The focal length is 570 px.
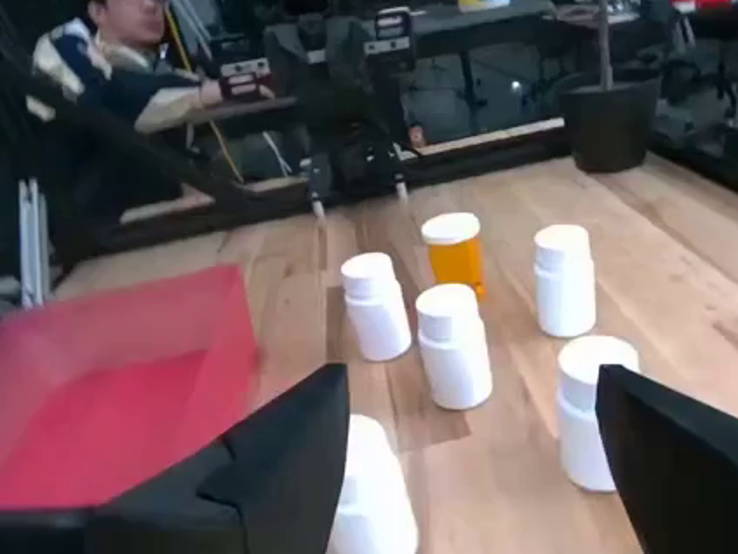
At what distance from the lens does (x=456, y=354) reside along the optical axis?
1.074ft

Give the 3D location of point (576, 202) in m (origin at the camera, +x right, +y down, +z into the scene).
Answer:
(0.223, -0.079, 0.587)

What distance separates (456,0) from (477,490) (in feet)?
3.783

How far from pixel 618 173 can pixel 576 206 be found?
98mm

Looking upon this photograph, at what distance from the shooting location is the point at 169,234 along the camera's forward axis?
0.754m

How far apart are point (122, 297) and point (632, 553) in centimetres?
39.5

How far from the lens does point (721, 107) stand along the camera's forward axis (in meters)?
3.030

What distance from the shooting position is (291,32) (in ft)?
1.664

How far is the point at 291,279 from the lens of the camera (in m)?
0.574

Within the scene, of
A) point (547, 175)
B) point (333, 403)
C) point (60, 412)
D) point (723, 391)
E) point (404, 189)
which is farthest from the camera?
point (404, 189)

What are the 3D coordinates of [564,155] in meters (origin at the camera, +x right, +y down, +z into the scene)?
(0.258, -0.159, 0.726)

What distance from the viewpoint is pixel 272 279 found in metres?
0.584

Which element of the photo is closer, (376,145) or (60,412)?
(60,412)

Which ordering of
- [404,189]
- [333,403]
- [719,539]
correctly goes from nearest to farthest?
[719,539], [333,403], [404,189]

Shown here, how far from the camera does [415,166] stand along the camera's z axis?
760 mm

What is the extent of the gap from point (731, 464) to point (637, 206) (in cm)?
54.2

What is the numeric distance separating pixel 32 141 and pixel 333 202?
34.8cm

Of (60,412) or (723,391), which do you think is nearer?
(723,391)

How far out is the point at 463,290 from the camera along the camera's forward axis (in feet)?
1.100

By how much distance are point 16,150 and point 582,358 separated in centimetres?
67.6

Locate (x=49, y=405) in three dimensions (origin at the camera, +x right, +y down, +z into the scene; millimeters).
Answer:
(-247, 100, 462)

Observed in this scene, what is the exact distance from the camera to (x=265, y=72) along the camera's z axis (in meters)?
0.521
